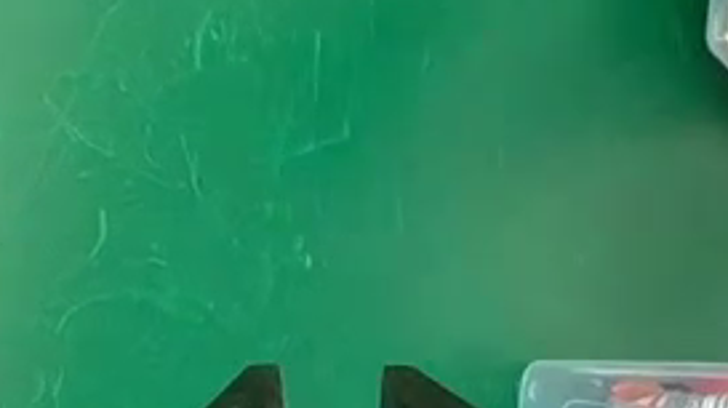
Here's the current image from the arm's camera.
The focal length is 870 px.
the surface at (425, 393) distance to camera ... 9.7 cm
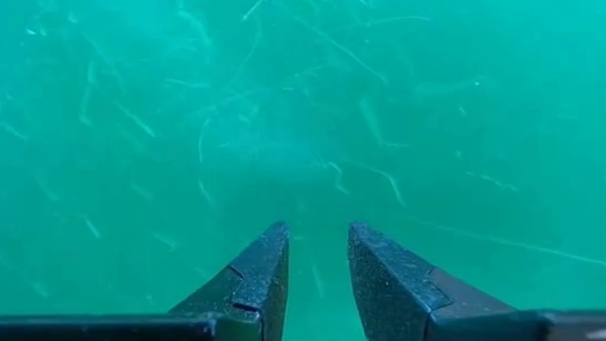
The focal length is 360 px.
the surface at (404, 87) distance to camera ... 14.1 cm
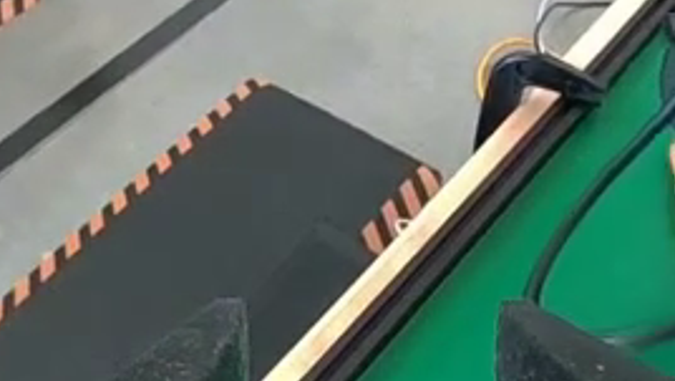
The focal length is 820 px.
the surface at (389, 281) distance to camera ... 49.9 cm
